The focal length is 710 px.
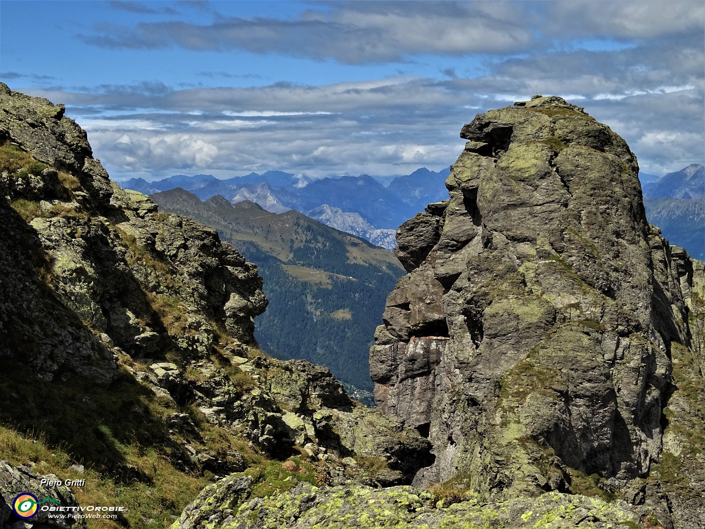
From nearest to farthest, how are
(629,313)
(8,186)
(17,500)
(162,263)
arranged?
1. (17,500)
2. (8,186)
3. (162,263)
4. (629,313)

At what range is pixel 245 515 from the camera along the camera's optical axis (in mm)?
21547

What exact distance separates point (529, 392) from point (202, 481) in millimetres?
34067

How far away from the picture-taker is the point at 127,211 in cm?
6097

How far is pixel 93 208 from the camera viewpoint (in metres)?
53.7

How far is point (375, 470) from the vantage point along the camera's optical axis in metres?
55.9

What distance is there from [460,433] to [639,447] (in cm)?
1744

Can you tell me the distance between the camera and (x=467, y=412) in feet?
244

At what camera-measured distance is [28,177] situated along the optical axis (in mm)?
45469

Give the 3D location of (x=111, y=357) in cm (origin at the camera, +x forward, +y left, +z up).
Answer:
(3819, 1296, -499)

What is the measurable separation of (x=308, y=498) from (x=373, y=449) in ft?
126

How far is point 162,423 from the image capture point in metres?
36.6

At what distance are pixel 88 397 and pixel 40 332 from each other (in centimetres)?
416

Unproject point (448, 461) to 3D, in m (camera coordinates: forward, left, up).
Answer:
(74.25, -10.07, -20.53)

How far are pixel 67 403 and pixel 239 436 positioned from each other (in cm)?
1335

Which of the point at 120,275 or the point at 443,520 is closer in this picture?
the point at 443,520

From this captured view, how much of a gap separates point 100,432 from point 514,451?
32504 millimetres

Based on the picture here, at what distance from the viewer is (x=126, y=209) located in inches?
2413

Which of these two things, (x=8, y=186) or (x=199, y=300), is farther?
(x=199, y=300)

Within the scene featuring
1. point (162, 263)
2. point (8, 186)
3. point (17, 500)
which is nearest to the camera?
point (17, 500)

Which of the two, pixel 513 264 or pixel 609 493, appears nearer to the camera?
pixel 609 493

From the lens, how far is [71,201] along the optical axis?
159ft

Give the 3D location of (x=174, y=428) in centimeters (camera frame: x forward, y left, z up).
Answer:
(3734, 932, -861)
